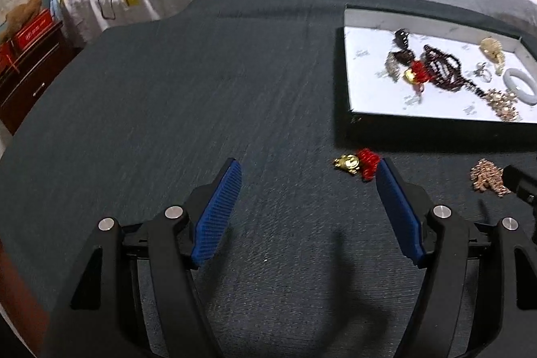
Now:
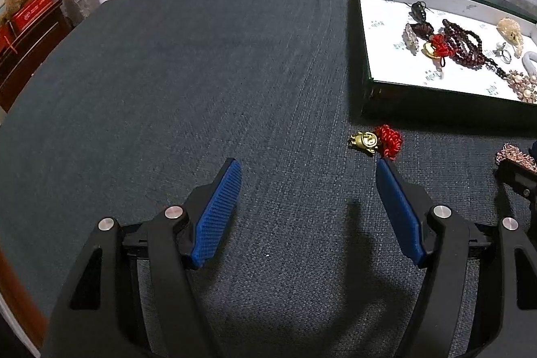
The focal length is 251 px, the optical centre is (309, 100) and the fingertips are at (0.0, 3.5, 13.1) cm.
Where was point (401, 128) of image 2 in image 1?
[380, 151]
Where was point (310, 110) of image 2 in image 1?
[299, 137]
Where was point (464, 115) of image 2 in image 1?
[439, 137]
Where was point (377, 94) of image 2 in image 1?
[358, 121]
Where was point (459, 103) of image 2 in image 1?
[435, 127]
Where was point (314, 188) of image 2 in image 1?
[304, 204]
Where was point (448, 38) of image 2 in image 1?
[428, 63]
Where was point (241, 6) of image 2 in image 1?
[235, 38]
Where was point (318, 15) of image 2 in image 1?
[307, 46]
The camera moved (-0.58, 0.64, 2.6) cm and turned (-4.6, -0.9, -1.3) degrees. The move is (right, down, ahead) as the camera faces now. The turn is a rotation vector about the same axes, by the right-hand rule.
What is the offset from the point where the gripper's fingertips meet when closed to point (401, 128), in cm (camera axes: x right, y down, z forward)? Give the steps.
Match in image 1: (380, 151)
Lens distortion: small
Corrected for the turn = (380, 151) rotated by (4.6, 0.9, 1.3) degrees = (382, 132)
Shift in x = 382 − 401 = -19 px
Pixels from centre = 382 − 309 = 73 px
Depth = (focal length × move right − pixels from centre × move ahead) / shift = (251 × (-0.58) − 73 × 2.6) / (-19) = (-145.58 − 189.8) / (-19) = -335.38 / (-19) = 17.7 cm
Right of the camera ≈ 6.9 cm
Down from the camera ≈ 2.1 cm
Offset = (right, down, depth) − fingertips = (6.9, 2.1, 17.7) − (0.0, 3.5, 13.1) = (6.9, -1.4, 4.6) cm
Between the fingers? no
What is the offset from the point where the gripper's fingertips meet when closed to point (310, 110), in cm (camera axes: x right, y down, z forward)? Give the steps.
Match in image 1: (299, 137)
Lens distortion: small
Corrected for the turn = (299, 137) rotated by (4.6, 0.9, 1.3) degrees = (302, 116)
Shift in x = 302 − 310 = -8 px, too small to triangulate
Depth ≈ 18.6 cm
Right of the camera = (x − centre x) × depth / focal length = (310 − 309) × 18.6 / 251 = 0.1 cm
Down from the camera = (y − centre y) × depth / focal length = (110 − 100) × 18.6 / 251 = 0.7 cm
Offset = (right, down, depth) − fingertips = (0.1, 0.7, 18.6) − (0.0, 3.5, 13.1) = (0.1, -2.8, 5.5) cm
Between the fingers? no
